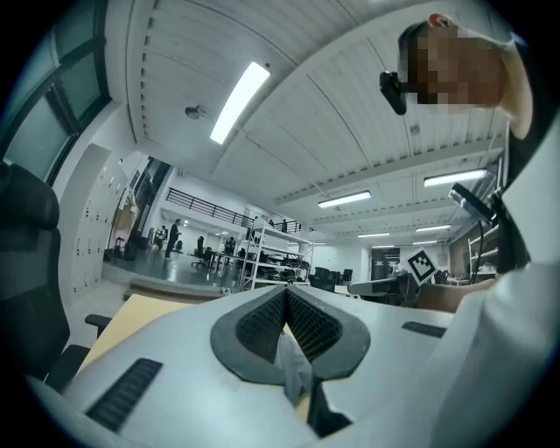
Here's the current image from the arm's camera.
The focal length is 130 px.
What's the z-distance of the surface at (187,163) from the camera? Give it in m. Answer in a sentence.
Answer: From where the picture was taken, the surface at (187,163) is about 2.38 m away.
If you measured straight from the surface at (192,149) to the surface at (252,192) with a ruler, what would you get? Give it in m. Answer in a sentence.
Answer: The straight-line distance between the surface at (192,149) and the surface at (252,192) is 1.78 m.
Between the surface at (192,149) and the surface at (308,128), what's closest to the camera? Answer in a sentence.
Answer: Of the surface at (192,149) and the surface at (308,128), the lower depth value goes to the surface at (308,128).
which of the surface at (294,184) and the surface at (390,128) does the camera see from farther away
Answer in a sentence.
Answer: Between the surface at (294,184) and the surface at (390,128), the more distant from the lens is the surface at (294,184).
